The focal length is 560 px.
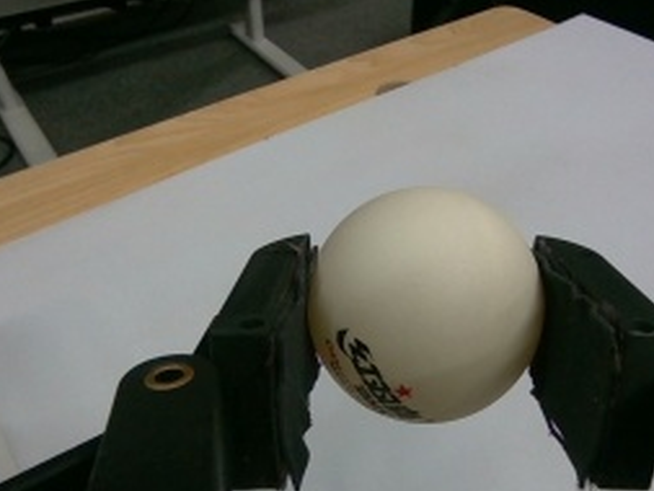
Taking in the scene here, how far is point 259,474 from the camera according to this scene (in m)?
0.079

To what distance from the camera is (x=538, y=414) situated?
257 millimetres

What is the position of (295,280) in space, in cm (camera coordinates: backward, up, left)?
(-9.1, -0.6, 0.5)

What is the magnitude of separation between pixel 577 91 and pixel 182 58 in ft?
5.280

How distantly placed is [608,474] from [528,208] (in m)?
0.312

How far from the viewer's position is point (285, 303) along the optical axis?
0.083m

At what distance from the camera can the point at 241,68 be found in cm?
181.4

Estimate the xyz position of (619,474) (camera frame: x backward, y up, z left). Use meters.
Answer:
(-0.075, -0.032, -0.041)

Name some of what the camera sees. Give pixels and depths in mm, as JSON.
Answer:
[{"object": "white ping-pong ball", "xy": [425, 303], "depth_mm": 85}]

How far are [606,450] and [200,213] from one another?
12.39 inches

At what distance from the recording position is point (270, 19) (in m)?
2.061

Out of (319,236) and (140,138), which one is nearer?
(319,236)

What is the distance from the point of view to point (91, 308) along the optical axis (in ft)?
1.002

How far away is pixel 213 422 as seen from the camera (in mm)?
64

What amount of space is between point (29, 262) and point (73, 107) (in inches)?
58.36

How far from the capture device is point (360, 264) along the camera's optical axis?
8.8cm

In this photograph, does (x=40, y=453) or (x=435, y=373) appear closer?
(x=435, y=373)

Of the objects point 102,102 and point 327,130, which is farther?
point 102,102
